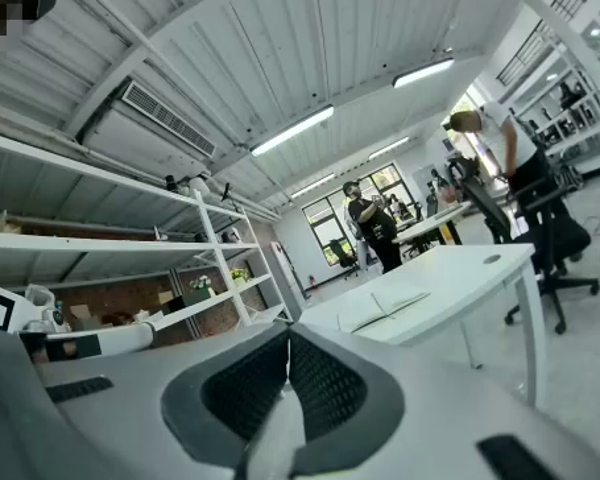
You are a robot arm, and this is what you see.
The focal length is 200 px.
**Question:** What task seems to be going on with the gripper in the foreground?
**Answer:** The gripper seems to be holding a pale, flat object between its black textured fingers.

**Question:** How far apart are the open white notebook seen at (x=385, y=307) and pixel (x=314, y=152) in real space, point to point? Answer in cm. A rough figure will do. Don't use digits.
**Answer:** Three hundred eighty-four centimetres

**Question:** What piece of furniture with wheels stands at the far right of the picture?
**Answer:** Chair

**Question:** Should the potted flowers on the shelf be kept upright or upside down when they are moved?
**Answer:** Upright

**Question:** What distance is the open white notebook seen at (x=385, y=307) from the camera at? Answer in cm. A rough figure will do. Don't use digits.
**Answer:** Fifty-eight centimetres

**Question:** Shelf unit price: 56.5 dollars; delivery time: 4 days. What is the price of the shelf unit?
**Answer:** 56.5 dollars

**Question:** Which one is more in the foreground, pixel (x=268, y=255) or pixel (x=267, y=107)?
**Answer:** Pixel (x=267, y=107)

**Question:** depth of pixel (x=189, y=149)
Answer in cm. A rough figure will do. Don't use digits.
**Answer:** One hundred ninety-six centimetres

